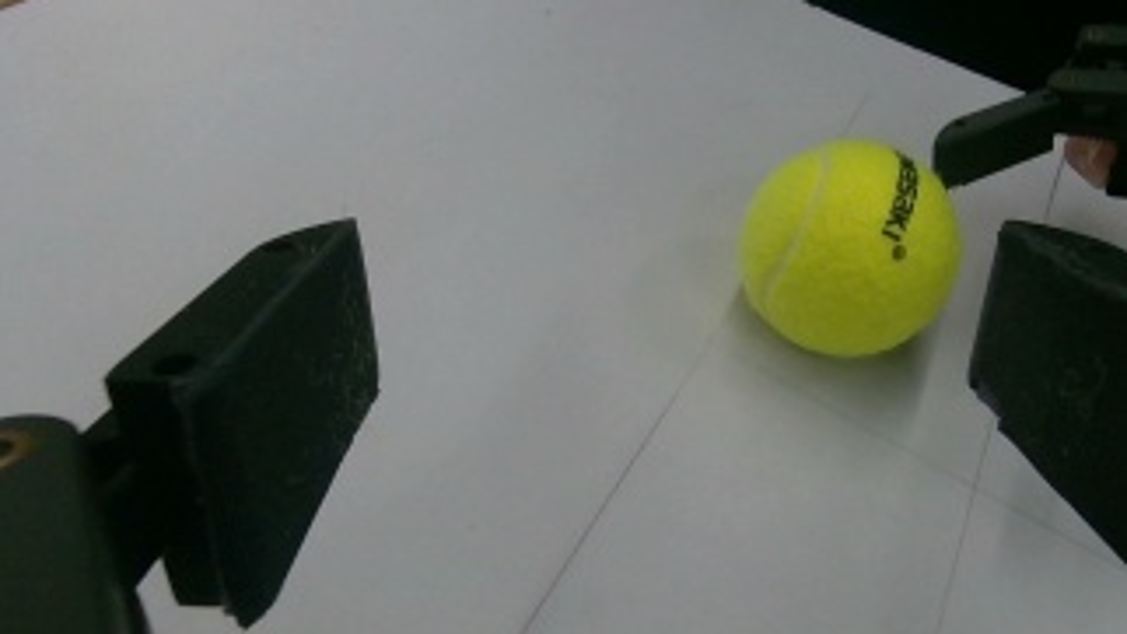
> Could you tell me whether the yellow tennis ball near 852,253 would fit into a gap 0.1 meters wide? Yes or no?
Yes
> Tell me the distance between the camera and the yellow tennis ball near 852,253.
It's 0.208 meters away.
